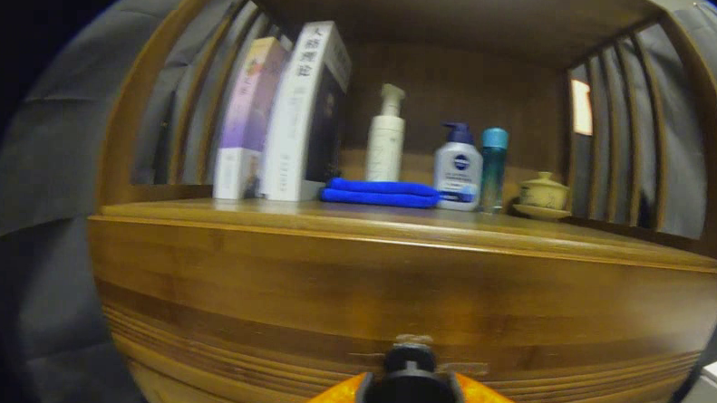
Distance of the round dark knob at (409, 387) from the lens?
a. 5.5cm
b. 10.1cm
b
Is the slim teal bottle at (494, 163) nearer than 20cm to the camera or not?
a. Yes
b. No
b
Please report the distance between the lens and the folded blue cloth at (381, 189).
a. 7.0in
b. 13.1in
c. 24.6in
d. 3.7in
b
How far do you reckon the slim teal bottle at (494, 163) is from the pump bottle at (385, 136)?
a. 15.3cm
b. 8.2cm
a
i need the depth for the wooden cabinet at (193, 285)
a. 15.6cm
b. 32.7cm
a
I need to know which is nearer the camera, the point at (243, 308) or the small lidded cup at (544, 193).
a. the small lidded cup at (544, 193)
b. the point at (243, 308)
b
